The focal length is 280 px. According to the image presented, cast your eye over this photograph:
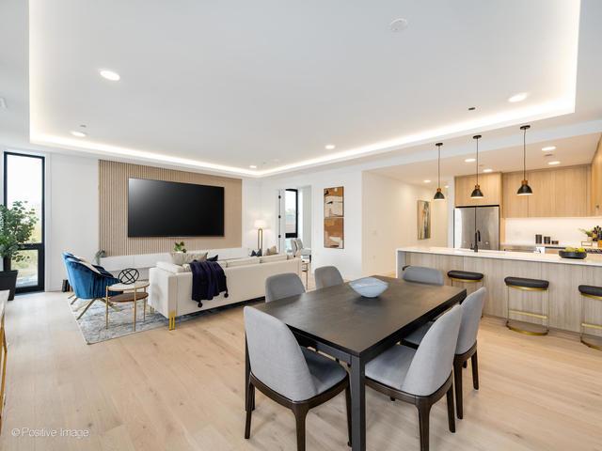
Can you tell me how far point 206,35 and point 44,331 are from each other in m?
3.94

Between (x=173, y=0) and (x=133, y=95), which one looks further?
(x=133, y=95)

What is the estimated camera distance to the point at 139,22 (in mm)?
2109

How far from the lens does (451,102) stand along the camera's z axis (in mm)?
3488

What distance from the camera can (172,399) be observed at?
7.16ft

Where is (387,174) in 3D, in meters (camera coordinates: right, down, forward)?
(2.09, -1.25, 6.84)

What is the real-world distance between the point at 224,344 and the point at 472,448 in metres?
2.39

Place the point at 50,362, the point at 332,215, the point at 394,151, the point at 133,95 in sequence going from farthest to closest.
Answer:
the point at 332,215 → the point at 394,151 → the point at 133,95 → the point at 50,362

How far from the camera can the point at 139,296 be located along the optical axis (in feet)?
12.4

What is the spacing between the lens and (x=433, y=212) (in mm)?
9375

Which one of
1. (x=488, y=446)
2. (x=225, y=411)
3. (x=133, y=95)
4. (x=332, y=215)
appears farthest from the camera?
(x=332, y=215)

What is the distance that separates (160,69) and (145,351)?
2.89m

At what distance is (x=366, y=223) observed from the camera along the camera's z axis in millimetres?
6547

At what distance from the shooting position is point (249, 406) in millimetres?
1777

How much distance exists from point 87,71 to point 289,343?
3257 mm

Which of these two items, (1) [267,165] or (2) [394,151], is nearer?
(2) [394,151]

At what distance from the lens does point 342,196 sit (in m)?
6.78

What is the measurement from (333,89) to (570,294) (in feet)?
12.4

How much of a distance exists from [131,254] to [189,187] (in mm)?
2053

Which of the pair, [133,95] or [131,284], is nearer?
[133,95]

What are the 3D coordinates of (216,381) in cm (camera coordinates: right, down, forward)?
(-73, 135, 243)

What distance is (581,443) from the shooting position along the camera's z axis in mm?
1731

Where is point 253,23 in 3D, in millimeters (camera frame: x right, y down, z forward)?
(-362, -1536, 2143)
